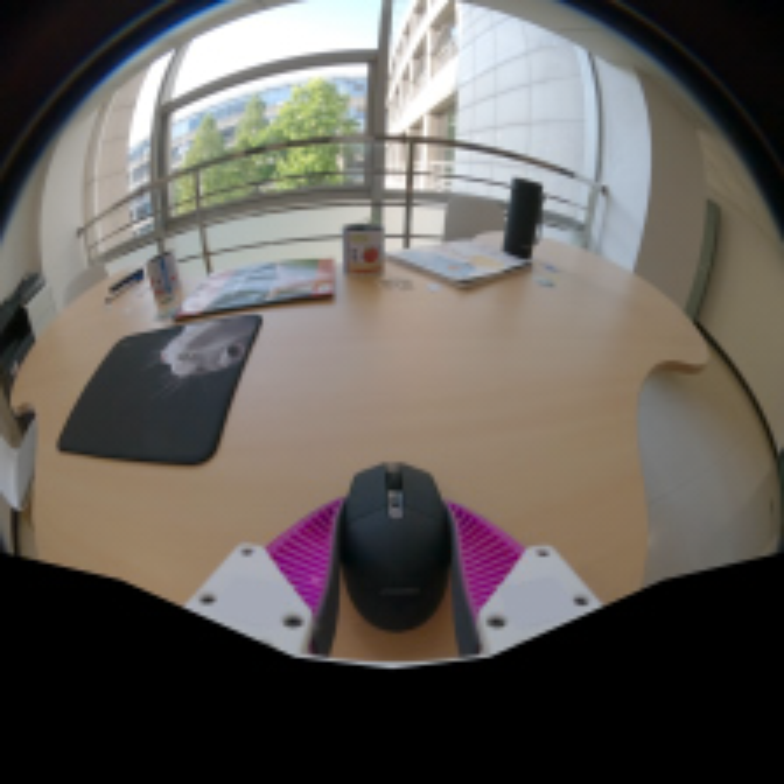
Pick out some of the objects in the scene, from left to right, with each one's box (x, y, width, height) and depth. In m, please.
black mouse pad: [60, 315, 202, 151], 0.272 m
small can: [147, 252, 35, 66], 0.478 m
colorful magazine: [175, 259, 161, 63], 0.477 m
small can: [343, 224, 42, 49], 0.461 m
open book: [388, 242, 144, 45], 0.552 m
white chair: [441, 192, 63, 50], 1.260 m
black cylindrical speaker: [504, 178, 38, 81], 0.565 m

